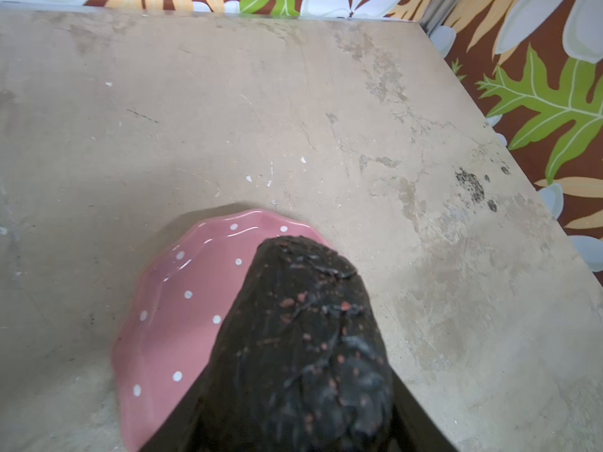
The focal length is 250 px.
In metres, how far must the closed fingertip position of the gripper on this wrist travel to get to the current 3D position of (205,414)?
0.039

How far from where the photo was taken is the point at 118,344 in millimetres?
165

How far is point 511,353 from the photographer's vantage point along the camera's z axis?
1.005ft

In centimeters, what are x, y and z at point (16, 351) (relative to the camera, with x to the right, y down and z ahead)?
(-18.8, 7.7, 16.3)

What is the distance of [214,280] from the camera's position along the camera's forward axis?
210mm

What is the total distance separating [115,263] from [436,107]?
0.501 m

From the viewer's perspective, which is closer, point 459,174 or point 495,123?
point 459,174

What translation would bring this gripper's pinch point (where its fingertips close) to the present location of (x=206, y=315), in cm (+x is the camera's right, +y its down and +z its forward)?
(-7.3, 1.6, 10.5)

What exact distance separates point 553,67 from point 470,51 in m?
0.156

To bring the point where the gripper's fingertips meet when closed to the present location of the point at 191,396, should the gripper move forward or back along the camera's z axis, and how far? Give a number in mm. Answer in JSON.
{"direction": "back", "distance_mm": 24}

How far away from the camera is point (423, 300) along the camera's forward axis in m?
0.289

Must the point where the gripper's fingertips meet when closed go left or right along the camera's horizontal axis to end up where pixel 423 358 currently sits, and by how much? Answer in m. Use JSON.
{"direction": "right", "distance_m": 0.127}

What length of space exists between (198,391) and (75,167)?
0.236 m

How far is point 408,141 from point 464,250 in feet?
0.537

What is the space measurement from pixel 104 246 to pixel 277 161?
17.8 centimetres

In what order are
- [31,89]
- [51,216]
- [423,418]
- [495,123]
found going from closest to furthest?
[423,418] → [51,216] → [31,89] → [495,123]

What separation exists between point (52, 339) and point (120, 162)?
0.458ft

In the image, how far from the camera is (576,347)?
348 mm

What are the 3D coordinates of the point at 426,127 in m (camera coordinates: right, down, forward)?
(0.199, -0.148, 0.409)

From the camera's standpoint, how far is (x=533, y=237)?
1.317 ft

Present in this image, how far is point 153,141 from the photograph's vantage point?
0.246 meters

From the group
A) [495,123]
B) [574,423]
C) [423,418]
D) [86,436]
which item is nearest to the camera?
[423,418]

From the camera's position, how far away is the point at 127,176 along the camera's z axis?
0.226 metres

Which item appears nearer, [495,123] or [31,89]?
[31,89]

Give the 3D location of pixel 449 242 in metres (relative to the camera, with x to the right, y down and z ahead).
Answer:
(0.192, 0.019, 0.335)

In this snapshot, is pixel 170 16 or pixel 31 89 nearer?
pixel 31 89

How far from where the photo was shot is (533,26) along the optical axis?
45.4 cm
